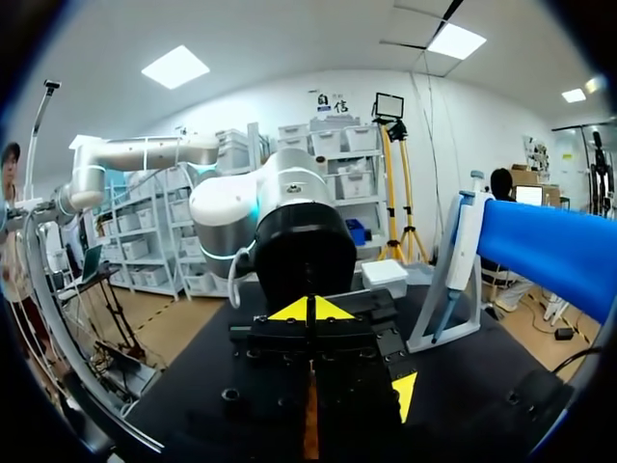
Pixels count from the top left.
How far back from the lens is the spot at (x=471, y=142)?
Somewhere near 2.05 m.

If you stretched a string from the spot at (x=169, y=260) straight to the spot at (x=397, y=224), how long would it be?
Approximately 2.95 m.

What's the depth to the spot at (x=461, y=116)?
Somewhere near 2.00 m.

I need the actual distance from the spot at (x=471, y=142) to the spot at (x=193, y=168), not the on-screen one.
3.20 m

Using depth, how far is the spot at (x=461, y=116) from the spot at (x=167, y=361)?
Approximately 4.30 m.

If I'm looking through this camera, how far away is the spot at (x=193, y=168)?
0.51 m or so.

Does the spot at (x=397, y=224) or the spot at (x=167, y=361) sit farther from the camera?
The spot at (x=397, y=224).

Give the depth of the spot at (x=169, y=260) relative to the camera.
Roughly 2.21 m from the viewpoint.

